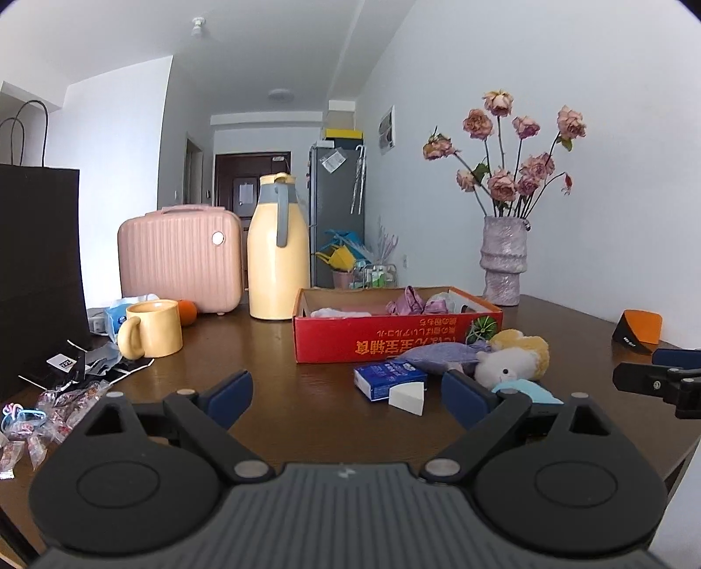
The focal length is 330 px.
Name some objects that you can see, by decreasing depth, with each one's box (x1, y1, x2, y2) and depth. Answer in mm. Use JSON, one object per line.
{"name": "gray refrigerator", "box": [308, 147, 365, 288], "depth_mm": 3274}
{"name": "white ceramic vase", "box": [480, 216, 528, 306], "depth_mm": 793}
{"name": "yellow thermos jug", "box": [247, 173, 310, 320], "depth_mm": 664}
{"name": "pink suitcase", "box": [117, 205, 243, 313], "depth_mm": 662}
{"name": "red cardboard box", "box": [293, 287, 503, 363], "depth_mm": 470}
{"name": "yellow mug", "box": [117, 300, 183, 360], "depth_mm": 446}
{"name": "purple plush toy", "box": [399, 340, 492, 375], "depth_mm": 388}
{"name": "white plush toy", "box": [474, 330, 549, 390], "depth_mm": 365}
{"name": "blue box", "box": [354, 359, 427, 401], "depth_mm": 361}

